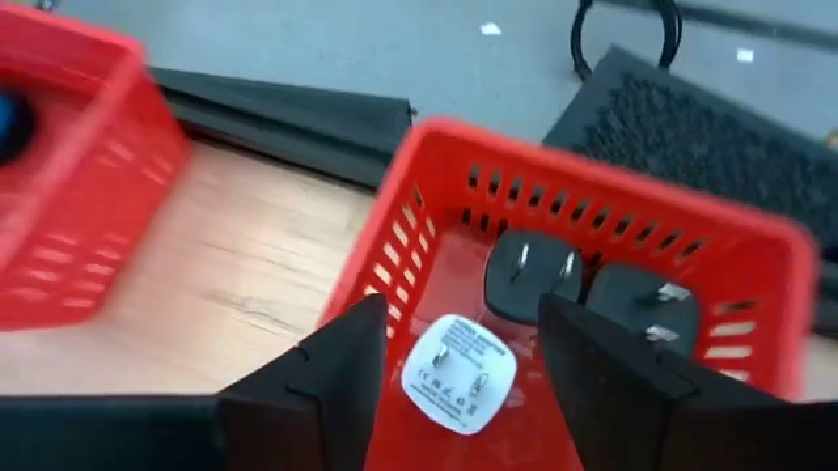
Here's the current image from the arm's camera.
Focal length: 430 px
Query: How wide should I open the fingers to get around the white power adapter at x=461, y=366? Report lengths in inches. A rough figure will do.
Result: Close to 1 in.
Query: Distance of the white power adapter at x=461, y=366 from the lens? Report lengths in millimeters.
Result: 119 mm or so.
